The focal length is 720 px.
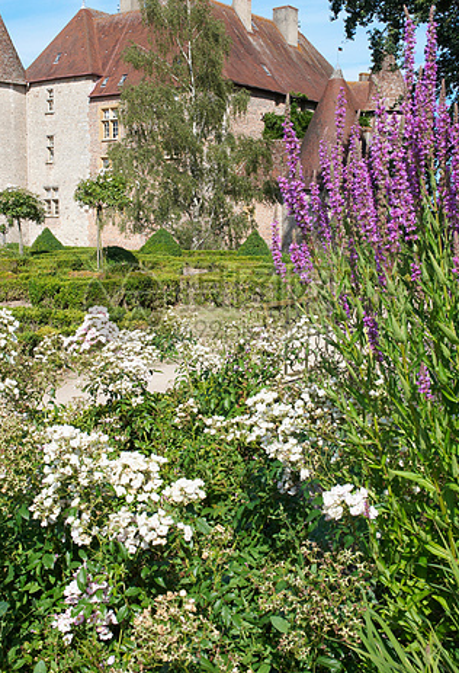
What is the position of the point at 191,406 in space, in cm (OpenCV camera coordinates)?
(-21, 37, 390)

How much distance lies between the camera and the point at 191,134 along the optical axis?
80.8ft

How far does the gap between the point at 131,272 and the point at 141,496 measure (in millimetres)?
10651

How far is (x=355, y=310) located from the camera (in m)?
2.62

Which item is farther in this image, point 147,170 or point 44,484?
point 147,170

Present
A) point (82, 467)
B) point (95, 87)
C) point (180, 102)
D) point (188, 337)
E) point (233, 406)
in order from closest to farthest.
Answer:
1. point (82, 467)
2. point (233, 406)
3. point (188, 337)
4. point (180, 102)
5. point (95, 87)

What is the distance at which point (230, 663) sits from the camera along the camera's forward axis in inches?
85.5

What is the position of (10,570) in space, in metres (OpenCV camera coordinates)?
(-0.81, 0.86, 2.67)

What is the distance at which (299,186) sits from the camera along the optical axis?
9.22 ft

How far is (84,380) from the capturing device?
4.42 m

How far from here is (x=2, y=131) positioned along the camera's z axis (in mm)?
31381

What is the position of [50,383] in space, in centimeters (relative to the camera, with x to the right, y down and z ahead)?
(-105, 27, 420)

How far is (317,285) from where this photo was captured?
261 centimetres

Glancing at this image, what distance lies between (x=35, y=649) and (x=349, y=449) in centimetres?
135

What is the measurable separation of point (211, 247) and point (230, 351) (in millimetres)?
20796

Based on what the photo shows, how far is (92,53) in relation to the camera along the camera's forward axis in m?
31.1

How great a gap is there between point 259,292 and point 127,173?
1581cm

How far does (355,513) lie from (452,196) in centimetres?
108

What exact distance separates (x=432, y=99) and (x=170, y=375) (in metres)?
5.46

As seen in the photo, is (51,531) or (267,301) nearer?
(51,531)

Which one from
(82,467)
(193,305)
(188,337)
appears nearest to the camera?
(82,467)

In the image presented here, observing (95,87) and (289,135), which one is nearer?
(289,135)

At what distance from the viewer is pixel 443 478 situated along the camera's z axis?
228 centimetres
